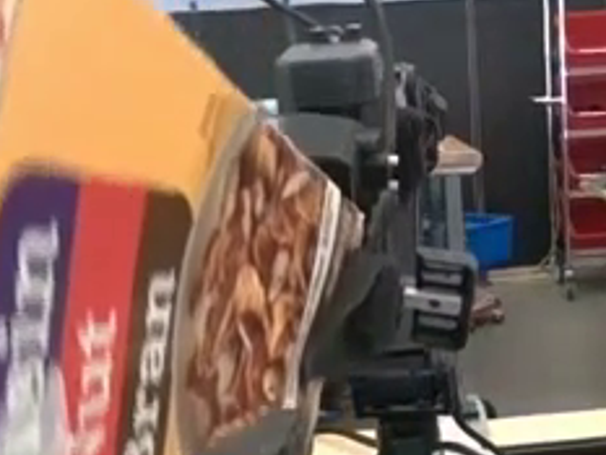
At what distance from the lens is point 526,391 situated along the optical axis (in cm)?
312.5

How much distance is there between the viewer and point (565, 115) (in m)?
4.195

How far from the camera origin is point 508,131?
4520mm

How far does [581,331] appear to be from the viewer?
12.329 feet

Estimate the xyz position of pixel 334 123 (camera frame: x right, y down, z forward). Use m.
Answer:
(0.018, -0.053, 0.447)

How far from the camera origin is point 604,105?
4168mm

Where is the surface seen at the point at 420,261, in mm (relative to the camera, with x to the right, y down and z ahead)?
(64, 18, 447)

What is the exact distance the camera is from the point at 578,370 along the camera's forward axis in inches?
128.88

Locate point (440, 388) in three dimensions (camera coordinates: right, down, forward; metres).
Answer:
(0.120, 0.140, 0.711)

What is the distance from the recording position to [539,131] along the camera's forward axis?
4492 mm

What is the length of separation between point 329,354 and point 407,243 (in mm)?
82

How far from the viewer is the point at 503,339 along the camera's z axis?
3.774 meters

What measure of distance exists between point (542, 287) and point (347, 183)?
4.343 m

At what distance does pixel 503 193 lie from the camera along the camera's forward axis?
4.564 metres
